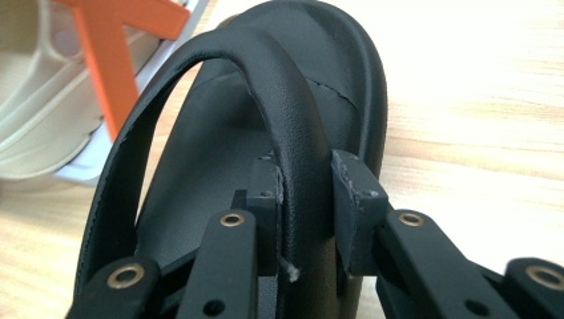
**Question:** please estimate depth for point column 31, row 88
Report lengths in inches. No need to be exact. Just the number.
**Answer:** 7

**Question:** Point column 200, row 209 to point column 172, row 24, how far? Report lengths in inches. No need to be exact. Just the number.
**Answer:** 7

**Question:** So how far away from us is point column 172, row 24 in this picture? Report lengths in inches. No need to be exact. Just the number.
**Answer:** 10

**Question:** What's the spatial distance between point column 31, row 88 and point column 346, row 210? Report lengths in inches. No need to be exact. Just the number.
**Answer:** 9

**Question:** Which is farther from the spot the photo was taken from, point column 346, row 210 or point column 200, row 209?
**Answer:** point column 200, row 209

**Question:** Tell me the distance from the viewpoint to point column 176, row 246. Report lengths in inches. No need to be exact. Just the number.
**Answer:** 5

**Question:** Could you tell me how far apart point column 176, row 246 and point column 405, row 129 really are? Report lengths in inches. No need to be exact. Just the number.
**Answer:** 6

